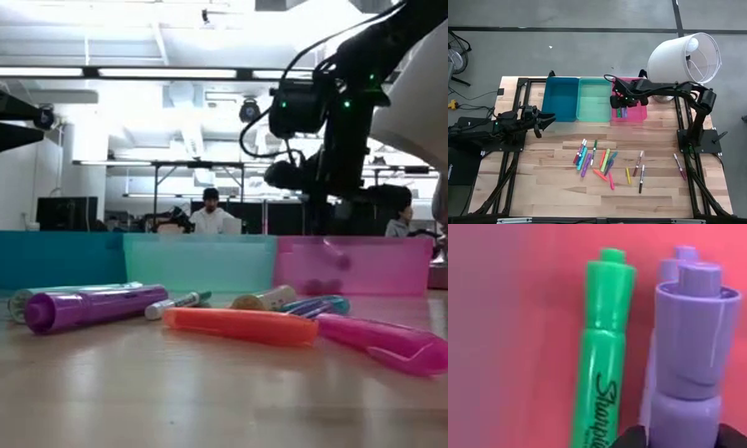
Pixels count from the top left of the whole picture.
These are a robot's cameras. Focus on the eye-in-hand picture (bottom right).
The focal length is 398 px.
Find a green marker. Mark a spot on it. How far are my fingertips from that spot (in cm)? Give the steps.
Where the fingertips would meet: at (681, 441), depth ≈ 10.9 cm
Green marker: at (600, 384), depth ≈ 14.5 cm
Ahead = object depth - fingertip depth = 14.5 - 10.9 = 3.6 cm
Right of the fingertips ≈ -2.6 cm
Down from the fingertips ≈ -1.5 cm
Distance = √(ahead² + right² + down²) = √(3.6² + (-2.6)² + (-1.5)²) = 4.7 cm
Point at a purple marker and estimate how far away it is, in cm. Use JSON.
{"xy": [681, 384], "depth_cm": 8.9}
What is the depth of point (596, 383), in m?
0.145
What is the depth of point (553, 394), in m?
0.163
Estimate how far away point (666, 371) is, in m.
0.090
